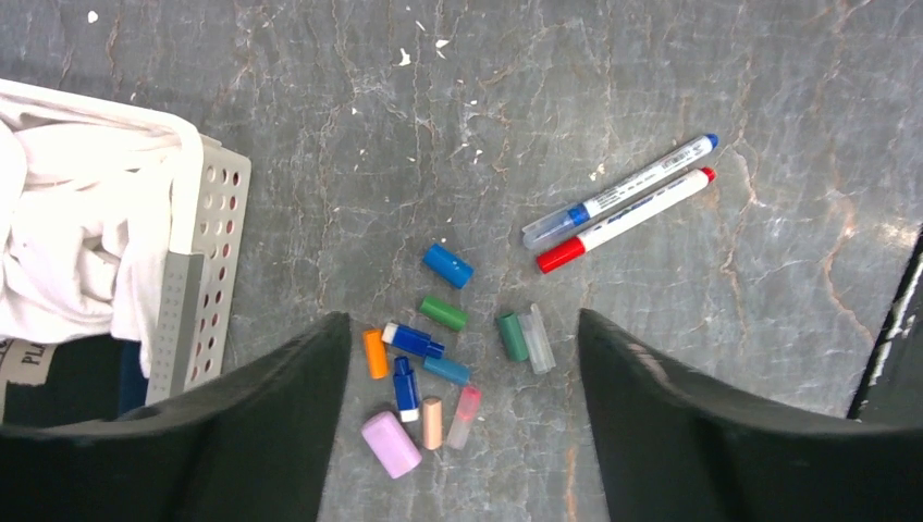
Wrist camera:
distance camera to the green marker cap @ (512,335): 301 mm
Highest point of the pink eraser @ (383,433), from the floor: 17 mm
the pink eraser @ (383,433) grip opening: 23 mm
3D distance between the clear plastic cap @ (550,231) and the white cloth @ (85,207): 244 mm
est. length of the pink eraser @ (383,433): 42 mm
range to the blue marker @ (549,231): 296 mm
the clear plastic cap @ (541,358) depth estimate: 303 mm
